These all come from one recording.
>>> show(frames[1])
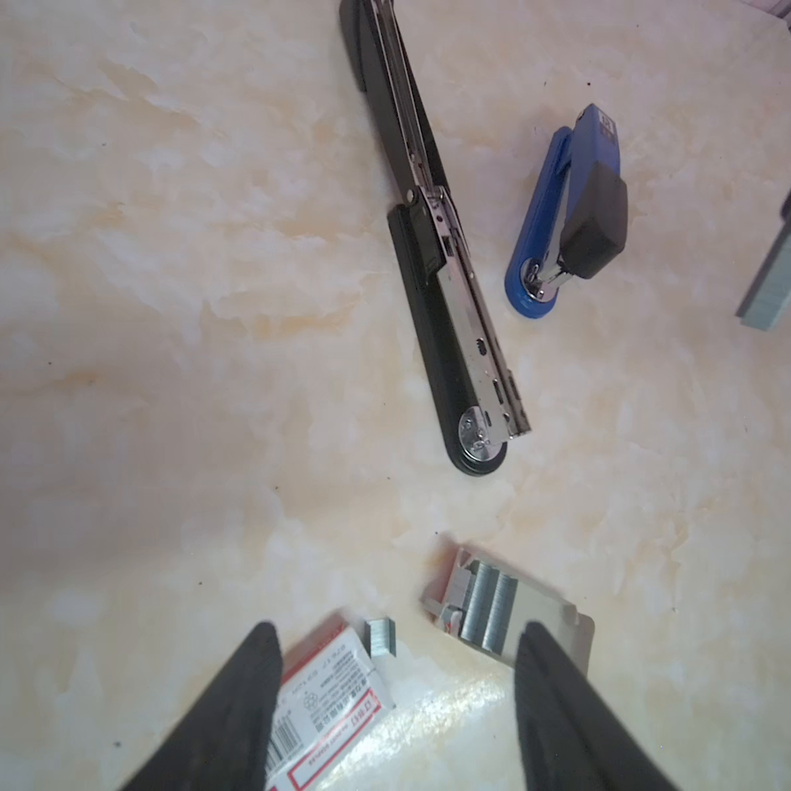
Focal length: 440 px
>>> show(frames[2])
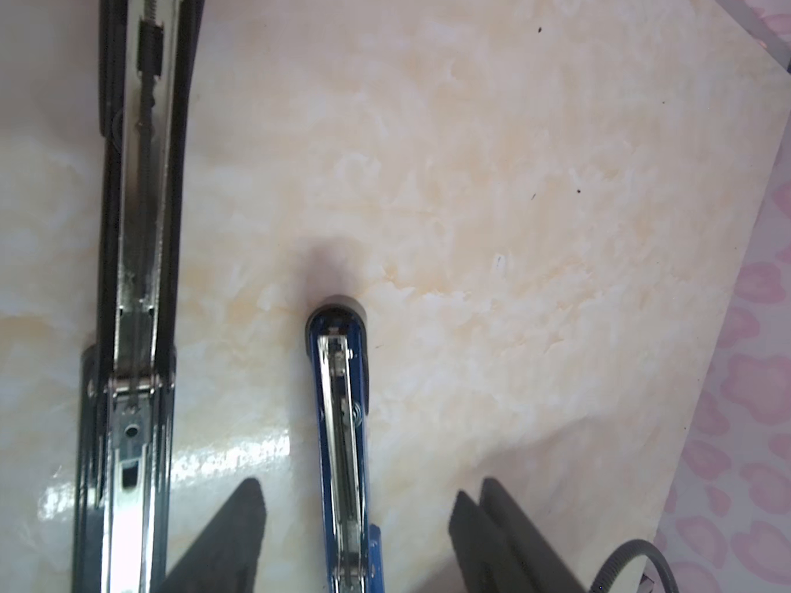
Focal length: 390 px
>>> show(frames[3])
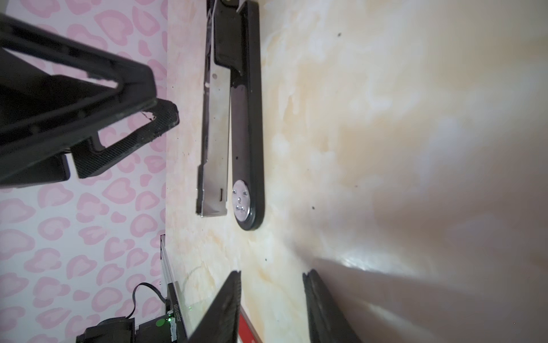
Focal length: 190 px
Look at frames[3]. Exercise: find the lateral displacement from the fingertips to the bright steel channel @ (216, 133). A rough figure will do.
left by 43mm
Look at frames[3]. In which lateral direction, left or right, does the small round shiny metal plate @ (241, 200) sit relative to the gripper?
left
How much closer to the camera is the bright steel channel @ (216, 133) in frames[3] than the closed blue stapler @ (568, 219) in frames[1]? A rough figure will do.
99mm
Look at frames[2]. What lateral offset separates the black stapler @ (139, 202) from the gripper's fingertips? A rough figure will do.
left by 71mm
